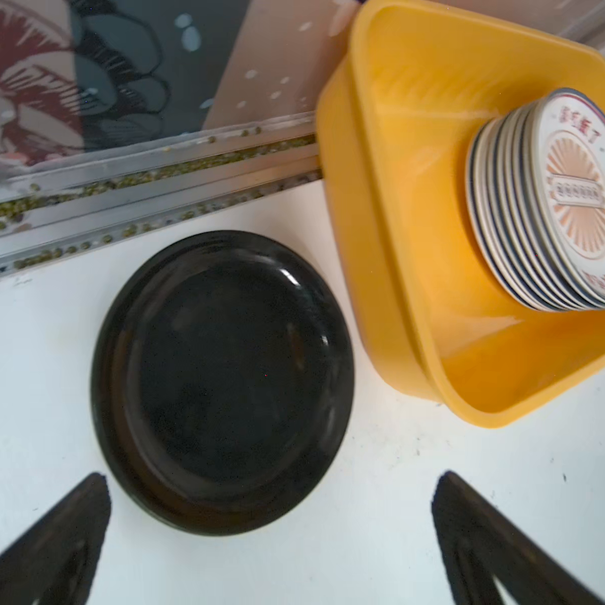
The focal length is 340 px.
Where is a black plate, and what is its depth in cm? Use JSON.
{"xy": [226, 374], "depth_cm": 19.1}
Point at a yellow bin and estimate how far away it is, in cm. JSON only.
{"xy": [440, 68], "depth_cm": 27.4}
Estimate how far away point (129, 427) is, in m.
0.160
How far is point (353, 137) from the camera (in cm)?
20.1
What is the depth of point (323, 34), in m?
0.220
